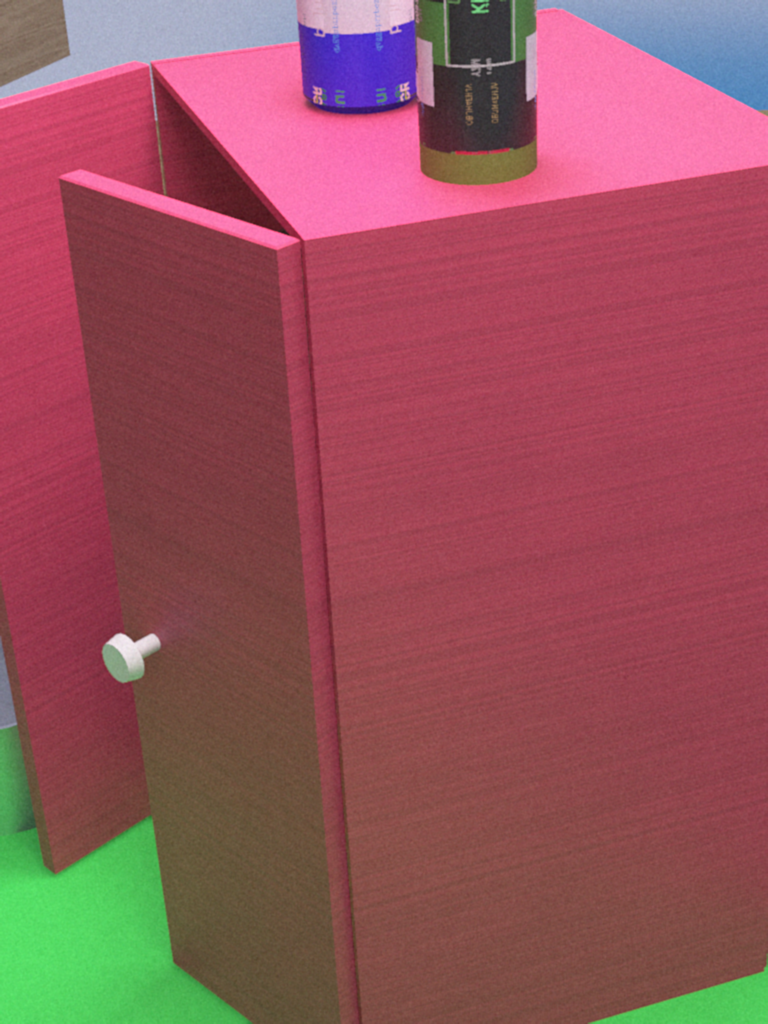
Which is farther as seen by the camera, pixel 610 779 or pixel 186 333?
pixel 610 779

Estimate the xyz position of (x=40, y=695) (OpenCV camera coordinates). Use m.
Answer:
(-0.229, 0.122, 1.141)

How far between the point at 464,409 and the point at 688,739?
10.64 inches

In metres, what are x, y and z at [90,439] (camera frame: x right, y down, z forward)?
(-0.189, -0.047, 1.102)

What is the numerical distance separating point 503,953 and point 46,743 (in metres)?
0.348

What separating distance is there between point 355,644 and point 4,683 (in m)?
0.584

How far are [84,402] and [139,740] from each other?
10.61 inches

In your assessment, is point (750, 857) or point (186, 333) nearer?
point (186, 333)

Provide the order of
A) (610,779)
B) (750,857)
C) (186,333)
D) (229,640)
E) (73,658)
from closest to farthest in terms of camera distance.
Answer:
(186,333), (229,640), (610,779), (750,857), (73,658)

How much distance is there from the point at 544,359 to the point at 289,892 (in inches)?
13.78

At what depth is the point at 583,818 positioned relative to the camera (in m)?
0.983

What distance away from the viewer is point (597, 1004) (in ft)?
3.478

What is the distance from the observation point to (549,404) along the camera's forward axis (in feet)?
2.774

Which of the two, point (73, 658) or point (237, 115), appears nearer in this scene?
point (237, 115)

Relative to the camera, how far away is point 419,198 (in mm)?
806

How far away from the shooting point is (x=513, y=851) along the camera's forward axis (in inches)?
38.47

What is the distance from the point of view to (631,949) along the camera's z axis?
1.047 meters

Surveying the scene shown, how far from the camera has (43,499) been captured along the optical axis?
1.089 metres

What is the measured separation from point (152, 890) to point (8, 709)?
0.257m

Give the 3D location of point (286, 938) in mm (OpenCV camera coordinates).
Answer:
(-57, 249, 1000)

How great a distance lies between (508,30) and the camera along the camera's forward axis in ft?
2.577

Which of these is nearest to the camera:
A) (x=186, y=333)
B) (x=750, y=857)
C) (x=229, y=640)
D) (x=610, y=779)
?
(x=186, y=333)

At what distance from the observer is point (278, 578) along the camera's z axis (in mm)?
860
